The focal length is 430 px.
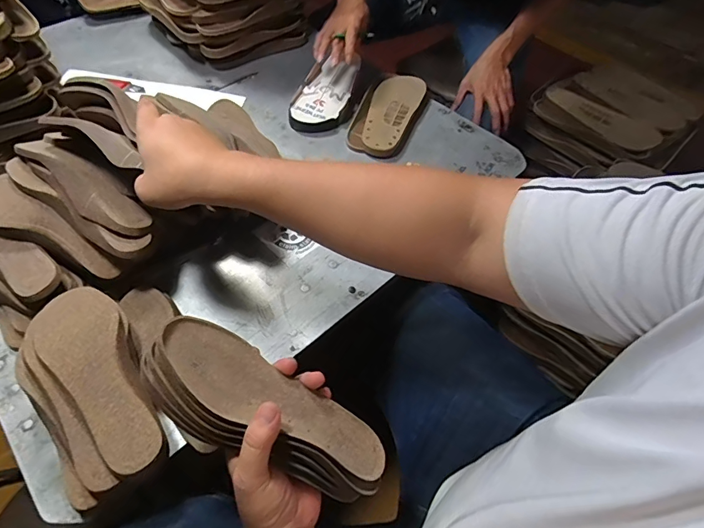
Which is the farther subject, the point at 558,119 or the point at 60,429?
the point at 558,119

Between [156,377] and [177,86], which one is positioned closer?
[156,377]

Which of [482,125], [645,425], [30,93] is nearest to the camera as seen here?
[645,425]

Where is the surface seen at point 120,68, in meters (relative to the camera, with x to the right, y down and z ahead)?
(-0.510, -0.430, 0.884)

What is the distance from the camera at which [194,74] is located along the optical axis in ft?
2.909

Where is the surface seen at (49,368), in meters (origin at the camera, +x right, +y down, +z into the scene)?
(-0.311, 0.107, 0.419)

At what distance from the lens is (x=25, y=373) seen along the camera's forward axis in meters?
0.429

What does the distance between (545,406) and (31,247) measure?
67.9cm

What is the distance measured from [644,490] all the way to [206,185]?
1.295 ft

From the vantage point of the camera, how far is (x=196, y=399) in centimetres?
36.0

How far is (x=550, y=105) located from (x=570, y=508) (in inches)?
37.62

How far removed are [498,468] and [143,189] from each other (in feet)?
1.399

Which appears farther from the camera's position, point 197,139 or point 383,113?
point 383,113

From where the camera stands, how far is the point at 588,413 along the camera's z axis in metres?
0.300

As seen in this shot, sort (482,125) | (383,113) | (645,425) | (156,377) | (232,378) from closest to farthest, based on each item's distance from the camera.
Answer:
(645,425), (156,377), (232,378), (383,113), (482,125)

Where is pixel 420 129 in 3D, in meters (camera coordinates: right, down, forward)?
(0.132, -0.269, 0.857)

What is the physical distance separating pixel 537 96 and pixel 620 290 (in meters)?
0.919

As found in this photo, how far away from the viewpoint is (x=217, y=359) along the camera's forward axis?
0.403 m

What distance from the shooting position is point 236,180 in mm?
415

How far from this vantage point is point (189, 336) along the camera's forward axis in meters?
0.388

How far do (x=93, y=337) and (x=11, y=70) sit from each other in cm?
45.2

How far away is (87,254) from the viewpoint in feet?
1.758

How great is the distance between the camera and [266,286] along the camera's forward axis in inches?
24.44
